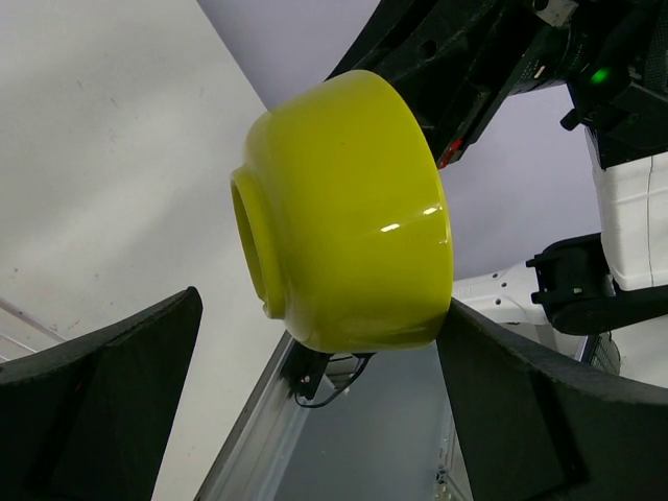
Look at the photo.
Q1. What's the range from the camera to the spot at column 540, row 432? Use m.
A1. 0.072 meters

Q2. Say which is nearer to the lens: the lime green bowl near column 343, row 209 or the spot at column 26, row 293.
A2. the lime green bowl near column 343, row 209

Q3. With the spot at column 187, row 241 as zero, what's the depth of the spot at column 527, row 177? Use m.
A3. 0.188 meters

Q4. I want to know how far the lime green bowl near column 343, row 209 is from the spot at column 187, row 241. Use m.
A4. 0.423 meters

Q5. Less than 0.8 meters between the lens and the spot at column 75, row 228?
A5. yes

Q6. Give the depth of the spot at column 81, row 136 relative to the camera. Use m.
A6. 0.429 meters

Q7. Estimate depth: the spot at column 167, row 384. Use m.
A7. 0.122 meters

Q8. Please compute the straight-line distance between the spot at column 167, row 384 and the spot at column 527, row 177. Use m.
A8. 0.707 meters

